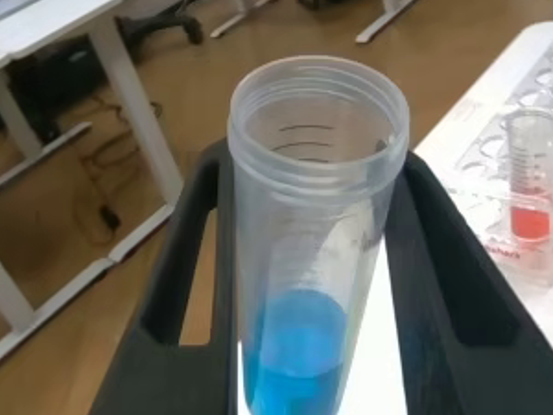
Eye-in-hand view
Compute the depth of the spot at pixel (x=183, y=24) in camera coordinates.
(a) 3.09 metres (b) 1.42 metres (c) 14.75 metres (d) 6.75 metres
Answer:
(a)
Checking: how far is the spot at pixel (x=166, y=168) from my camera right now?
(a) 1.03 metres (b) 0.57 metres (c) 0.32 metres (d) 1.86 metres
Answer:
(d)
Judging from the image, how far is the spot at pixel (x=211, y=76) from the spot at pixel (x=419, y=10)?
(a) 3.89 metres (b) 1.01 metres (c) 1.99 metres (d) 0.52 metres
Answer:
(b)
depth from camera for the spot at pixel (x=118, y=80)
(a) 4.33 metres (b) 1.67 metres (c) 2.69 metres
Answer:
(b)
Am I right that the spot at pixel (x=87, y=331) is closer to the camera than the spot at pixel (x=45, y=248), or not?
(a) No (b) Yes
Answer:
(b)
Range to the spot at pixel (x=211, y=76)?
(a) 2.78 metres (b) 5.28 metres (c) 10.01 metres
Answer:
(a)
